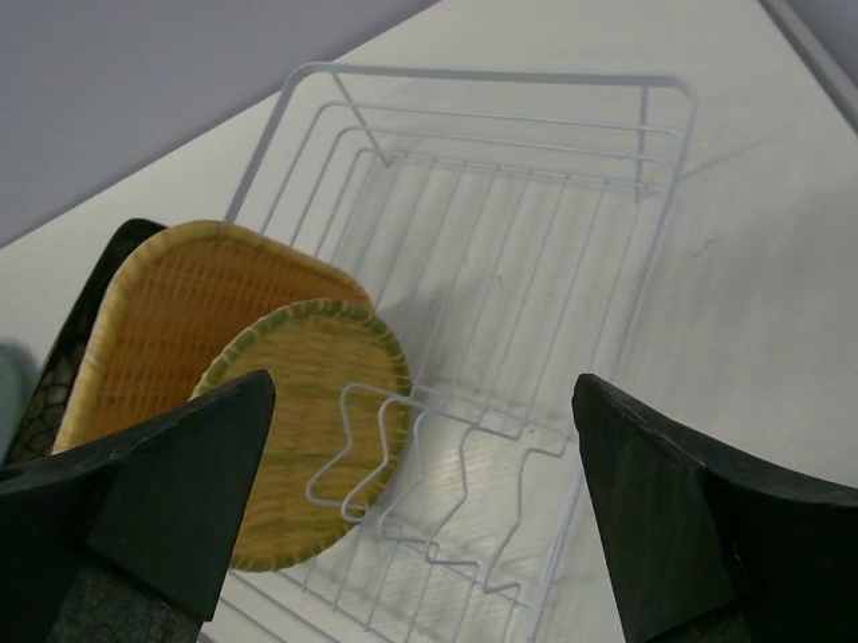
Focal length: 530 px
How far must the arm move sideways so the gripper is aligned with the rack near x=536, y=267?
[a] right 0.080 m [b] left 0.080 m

a

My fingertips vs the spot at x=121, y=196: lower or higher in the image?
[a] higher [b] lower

b

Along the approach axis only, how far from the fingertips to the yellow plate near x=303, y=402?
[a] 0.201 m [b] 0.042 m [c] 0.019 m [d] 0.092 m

d

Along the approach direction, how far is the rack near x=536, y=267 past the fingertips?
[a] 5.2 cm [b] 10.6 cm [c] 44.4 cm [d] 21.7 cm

d

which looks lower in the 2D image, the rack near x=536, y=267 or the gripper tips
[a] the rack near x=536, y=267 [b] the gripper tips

b

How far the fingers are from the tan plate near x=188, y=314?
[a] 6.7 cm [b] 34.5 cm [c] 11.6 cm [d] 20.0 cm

d

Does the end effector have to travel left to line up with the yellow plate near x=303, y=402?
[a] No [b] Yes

b

